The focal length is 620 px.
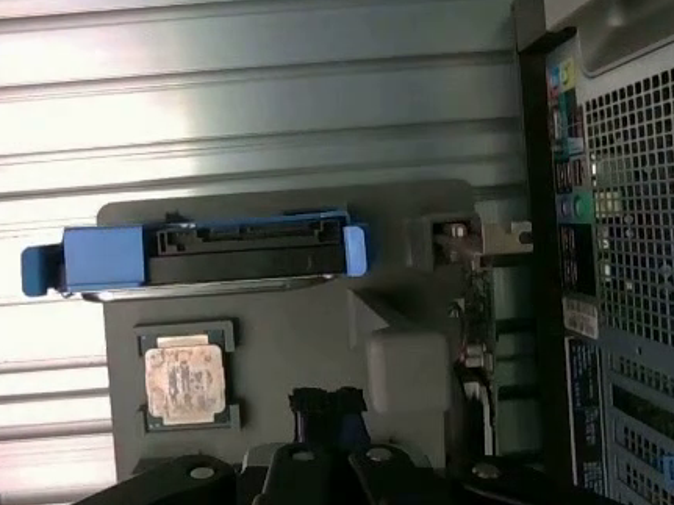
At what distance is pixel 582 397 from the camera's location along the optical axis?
1.174ft

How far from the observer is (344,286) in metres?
0.355

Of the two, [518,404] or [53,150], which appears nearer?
[53,150]

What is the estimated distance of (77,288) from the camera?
0.642 feet

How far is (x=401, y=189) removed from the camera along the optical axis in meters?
0.355

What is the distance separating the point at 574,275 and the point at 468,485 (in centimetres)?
26.0

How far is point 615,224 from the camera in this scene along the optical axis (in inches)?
11.56

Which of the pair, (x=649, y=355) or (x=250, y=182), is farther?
(x=250, y=182)

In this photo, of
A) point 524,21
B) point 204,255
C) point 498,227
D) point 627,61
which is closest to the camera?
point 204,255

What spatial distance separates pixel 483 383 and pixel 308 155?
0.157 m

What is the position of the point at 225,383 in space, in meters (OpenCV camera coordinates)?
(-0.062, 0.073, 0.342)

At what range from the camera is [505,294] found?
0.370m

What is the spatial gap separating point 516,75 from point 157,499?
0.329 metres

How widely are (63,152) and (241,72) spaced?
4.47 inches

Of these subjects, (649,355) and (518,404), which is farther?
(518,404)

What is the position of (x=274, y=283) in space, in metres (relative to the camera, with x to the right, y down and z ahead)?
(-0.023, 0.011, 0.222)

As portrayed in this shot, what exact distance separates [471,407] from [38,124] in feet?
0.920

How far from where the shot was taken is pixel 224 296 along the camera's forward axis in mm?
349

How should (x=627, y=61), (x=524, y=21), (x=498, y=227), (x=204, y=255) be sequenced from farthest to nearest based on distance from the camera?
(x=524, y=21)
(x=627, y=61)
(x=498, y=227)
(x=204, y=255)

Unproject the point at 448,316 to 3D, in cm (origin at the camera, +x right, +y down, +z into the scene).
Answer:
(6.3, 3.6, 36.0)

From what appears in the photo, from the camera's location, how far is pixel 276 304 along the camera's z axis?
0.351 metres

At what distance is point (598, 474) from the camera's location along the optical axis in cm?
35.3

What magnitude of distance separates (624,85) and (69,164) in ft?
0.950
